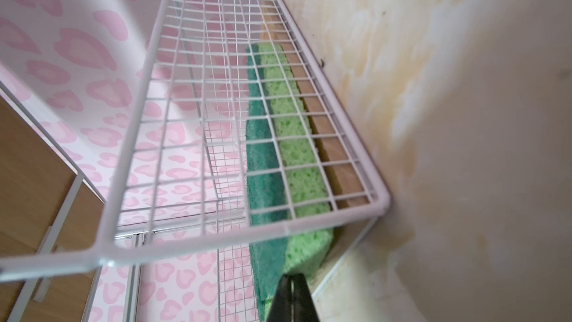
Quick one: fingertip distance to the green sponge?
~1.8 cm
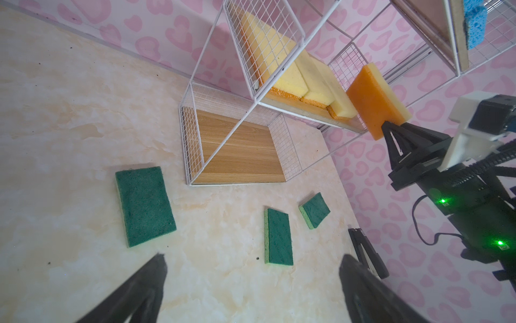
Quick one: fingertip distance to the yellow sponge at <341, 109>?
~28.1 cm
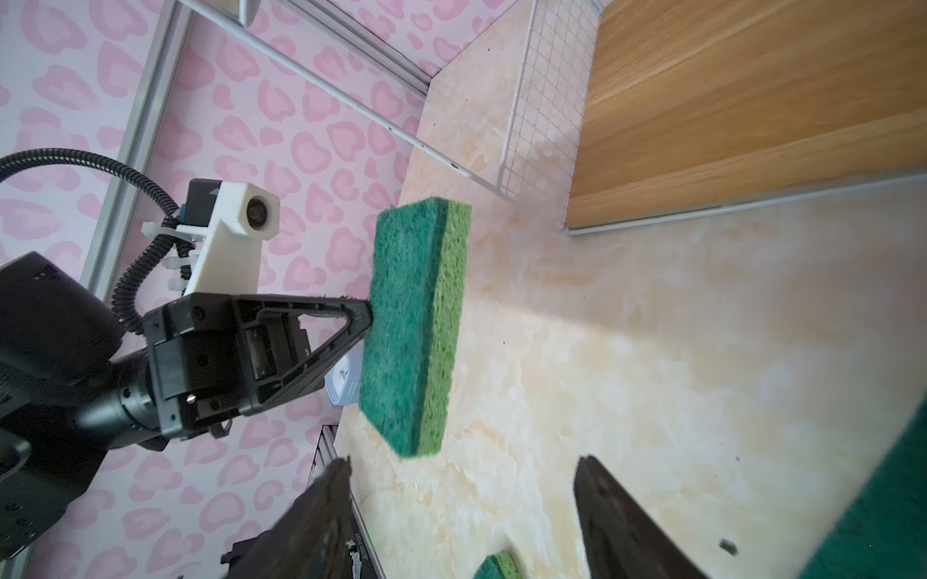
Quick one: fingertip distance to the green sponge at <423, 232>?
~10.3 cm
